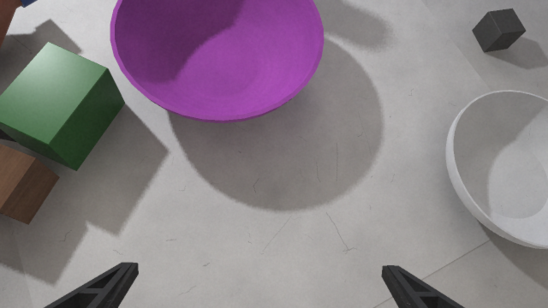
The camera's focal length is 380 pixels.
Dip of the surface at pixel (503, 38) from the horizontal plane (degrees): 90°
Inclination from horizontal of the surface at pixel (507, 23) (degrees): 0°
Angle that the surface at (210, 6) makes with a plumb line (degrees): 46°
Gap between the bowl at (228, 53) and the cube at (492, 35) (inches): 6.3 in
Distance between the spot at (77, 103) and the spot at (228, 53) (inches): 4.8 in
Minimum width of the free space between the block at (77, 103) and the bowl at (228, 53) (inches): 0.3 in
